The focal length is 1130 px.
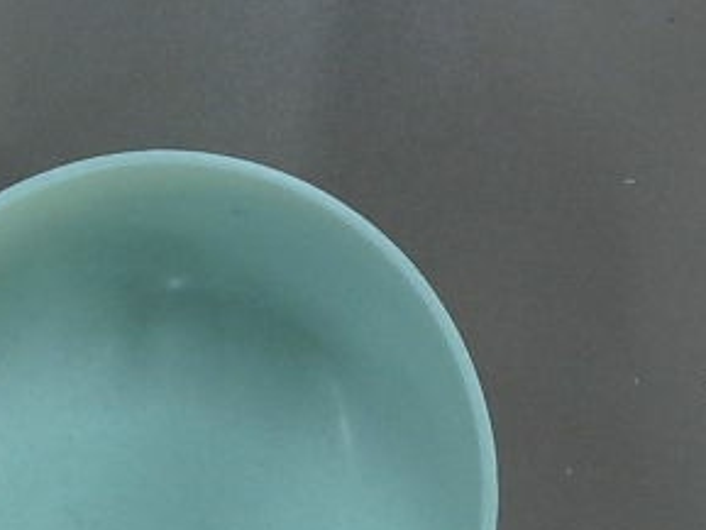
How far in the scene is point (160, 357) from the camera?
280mm

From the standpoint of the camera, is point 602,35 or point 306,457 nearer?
point 306,457

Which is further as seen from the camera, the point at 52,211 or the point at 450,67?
the point at 450,67

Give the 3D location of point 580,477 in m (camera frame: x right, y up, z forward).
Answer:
(0.056, -0.052, 0.290)

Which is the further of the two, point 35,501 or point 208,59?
point 208,59

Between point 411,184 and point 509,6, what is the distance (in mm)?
56

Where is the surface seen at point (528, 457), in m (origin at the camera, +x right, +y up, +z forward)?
(0.044, -0.048, 0.290)

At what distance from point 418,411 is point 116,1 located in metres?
0.13

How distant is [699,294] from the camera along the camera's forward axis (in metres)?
0.30

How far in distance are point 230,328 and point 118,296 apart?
0.03 m

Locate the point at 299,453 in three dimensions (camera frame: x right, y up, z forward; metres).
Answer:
(-0.013, -0.045, 0.280)

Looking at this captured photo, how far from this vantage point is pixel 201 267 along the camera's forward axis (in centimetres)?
27.1

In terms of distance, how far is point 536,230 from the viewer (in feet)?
0.97

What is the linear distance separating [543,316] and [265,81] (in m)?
0.09

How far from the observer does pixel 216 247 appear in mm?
262

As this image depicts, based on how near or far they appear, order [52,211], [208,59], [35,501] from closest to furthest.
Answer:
[52,211], [35,501], [208,59]

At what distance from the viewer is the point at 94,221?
24.8 centimetres

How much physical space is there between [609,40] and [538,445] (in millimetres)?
108

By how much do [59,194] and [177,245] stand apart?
3.6 centimetres

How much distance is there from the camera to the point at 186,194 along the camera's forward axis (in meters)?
0.24

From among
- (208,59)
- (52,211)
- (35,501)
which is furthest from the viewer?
(208,59)

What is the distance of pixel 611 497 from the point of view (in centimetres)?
29.0

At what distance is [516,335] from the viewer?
0.29 meters
